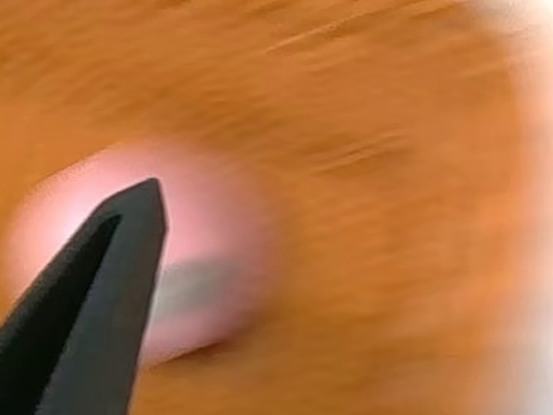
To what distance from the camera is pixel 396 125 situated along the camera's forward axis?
25.8cm

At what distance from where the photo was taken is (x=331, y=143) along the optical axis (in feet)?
0.89

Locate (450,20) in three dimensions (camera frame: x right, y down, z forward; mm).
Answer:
(44, -47, 204)

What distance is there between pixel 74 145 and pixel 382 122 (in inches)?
4.73

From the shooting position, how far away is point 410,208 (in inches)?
10.41

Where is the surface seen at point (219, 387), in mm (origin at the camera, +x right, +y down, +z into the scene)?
(-19, 61, 276)

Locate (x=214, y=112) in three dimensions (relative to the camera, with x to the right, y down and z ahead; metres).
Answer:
(-0.020, -0.032, 0.286)

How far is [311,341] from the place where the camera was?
0.882 ft

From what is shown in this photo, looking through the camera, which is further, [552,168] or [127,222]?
[552,168]

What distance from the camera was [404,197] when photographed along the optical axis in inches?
10.45

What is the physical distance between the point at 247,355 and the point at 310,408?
28mm

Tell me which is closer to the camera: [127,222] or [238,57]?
[127,222]

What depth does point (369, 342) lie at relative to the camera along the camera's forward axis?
26.3 cm

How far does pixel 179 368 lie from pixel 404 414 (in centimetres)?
7.9

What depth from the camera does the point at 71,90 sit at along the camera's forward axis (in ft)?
1.02

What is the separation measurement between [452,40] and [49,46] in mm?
151

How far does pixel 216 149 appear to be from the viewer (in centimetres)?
29.0

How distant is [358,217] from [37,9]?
0.13 m

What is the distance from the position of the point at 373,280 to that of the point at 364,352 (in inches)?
0.93

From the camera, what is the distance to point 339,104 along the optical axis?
0.26 m
